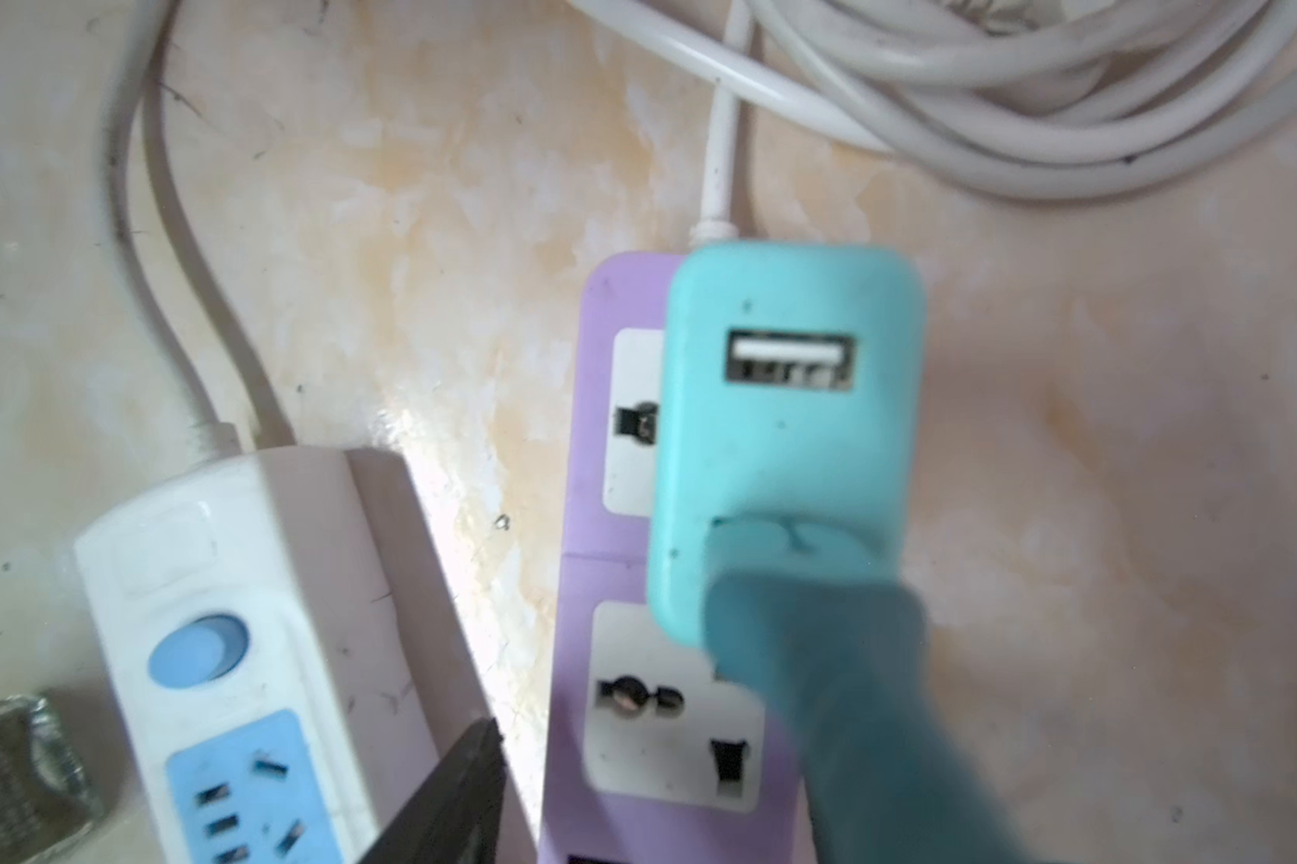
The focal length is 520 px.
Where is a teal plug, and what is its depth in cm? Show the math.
Location: (790, 422)
Edge pixels: (657, 438), (911, 457)
Apparent span = sqrt((911 - 657)**2 + (457 - 438)**2) = 255 px
True span ~ 2.5 cm
Depth = focal length * true span / apparent span = 520 * 2.5 / 255 = 5.1 cm
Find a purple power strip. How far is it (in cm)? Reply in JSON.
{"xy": [627, 850], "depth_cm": 10.0}
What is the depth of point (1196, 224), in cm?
11.8
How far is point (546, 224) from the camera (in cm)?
13.5
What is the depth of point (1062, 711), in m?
0.12
